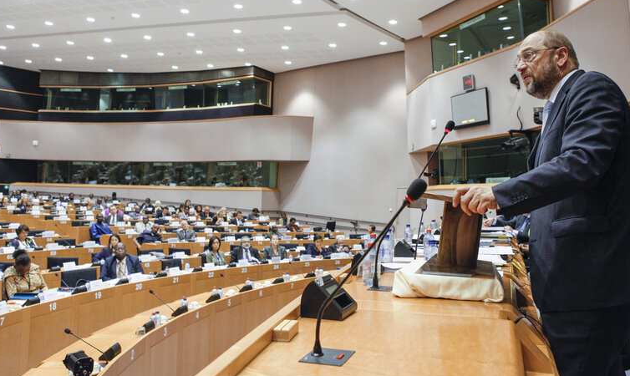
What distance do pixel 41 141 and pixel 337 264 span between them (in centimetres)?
1587

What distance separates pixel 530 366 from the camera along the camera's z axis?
43.8 inches

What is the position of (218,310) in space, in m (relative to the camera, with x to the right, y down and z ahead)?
(-0.94, 1.19, 4.25)

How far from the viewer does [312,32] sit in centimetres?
1243

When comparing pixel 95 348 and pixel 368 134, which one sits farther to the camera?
pixel 368 134

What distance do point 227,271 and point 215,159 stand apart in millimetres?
10829

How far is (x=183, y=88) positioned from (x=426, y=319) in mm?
17462

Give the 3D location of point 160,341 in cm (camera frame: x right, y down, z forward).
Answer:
(-114, 113, 324)

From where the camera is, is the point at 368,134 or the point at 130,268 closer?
the point at 130,268

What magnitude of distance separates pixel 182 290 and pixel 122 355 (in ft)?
8.99

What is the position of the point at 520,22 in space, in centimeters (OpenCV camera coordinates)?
(418, -337, 866)

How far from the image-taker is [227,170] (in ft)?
54.0

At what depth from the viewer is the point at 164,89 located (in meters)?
17.6

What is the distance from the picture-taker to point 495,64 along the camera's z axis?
8.92 metres

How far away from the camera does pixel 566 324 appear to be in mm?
1175

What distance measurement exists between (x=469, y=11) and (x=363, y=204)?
665 cm

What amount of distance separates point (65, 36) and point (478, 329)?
15811 mm

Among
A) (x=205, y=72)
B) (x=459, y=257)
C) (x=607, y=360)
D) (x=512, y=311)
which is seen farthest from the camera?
(x=205, y=72)

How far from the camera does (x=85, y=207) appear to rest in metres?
13.3

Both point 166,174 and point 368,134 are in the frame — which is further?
point 166,174

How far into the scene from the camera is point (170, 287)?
513cm

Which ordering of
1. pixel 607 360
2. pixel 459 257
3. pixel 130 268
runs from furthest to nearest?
pixel 130 268 > pixel 459 257 > pixel 607 360

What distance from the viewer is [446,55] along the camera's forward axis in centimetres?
1049
